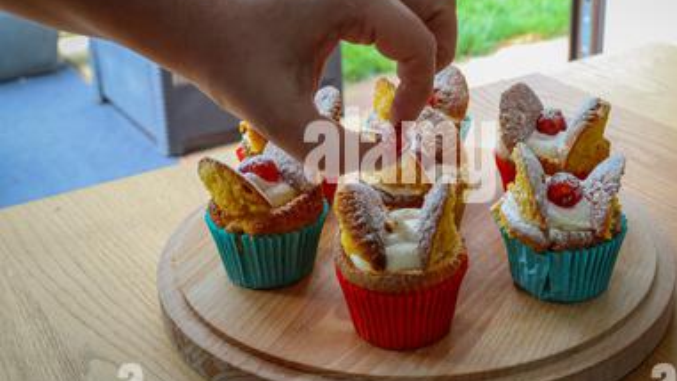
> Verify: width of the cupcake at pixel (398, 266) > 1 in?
yes
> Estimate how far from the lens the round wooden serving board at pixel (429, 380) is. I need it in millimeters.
672 mm
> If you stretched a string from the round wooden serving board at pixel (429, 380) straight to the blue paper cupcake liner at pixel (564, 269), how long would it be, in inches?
4.0 in
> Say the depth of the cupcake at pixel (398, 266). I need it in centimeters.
71.0 cm
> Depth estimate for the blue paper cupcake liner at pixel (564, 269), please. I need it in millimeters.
726 mm
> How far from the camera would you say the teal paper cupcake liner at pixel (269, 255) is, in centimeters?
74.5 cm
